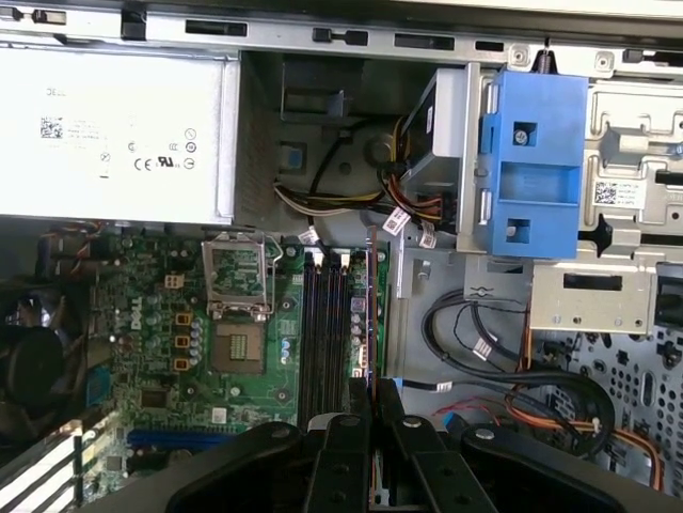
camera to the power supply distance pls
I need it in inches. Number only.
7.6
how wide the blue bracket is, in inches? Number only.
1.8
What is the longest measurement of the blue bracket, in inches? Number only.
3.2
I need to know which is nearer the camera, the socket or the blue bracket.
blue bracket
